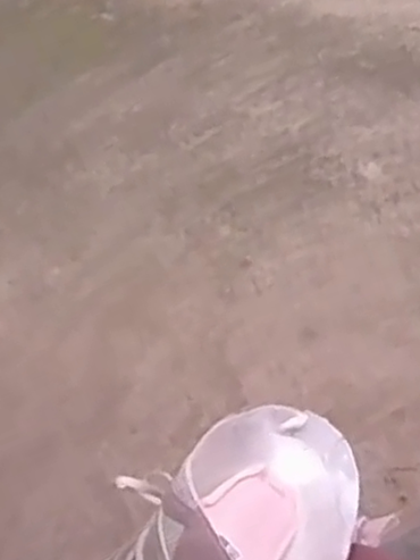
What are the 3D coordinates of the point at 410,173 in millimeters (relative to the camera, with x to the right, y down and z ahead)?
(360, -191, 1430)

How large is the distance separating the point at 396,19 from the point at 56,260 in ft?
3.16

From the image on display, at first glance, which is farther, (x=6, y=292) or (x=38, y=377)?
(x=6, y=292)

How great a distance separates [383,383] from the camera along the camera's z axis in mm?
1146

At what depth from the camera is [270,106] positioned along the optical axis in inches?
62.96

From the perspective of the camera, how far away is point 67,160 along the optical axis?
4.993ft

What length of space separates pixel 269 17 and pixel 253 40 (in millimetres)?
101

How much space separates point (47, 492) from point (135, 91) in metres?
0.87

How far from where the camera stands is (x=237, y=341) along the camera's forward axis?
3.961 feet

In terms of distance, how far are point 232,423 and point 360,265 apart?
0.67 metres

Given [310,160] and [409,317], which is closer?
[409,317]

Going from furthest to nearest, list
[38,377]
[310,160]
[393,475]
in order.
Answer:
[310,160] → [38,377] → [393,475]

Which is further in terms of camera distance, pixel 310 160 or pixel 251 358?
pixel 310 160

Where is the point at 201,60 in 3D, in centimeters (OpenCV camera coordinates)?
(-1.5, -44.9, 169.9)

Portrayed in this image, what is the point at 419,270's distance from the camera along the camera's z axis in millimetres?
1254

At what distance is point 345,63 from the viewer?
66.55 inches

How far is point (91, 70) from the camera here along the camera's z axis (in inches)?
66.33

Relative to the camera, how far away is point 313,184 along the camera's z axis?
1431 millimetres

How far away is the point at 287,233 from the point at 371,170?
0.22 meters

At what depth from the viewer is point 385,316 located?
1190 mm

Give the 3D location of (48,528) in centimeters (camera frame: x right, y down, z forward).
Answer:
(-20.8, 32.1, 102.6)

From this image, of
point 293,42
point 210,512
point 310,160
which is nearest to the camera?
point 210,512

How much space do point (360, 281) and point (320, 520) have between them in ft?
2.15
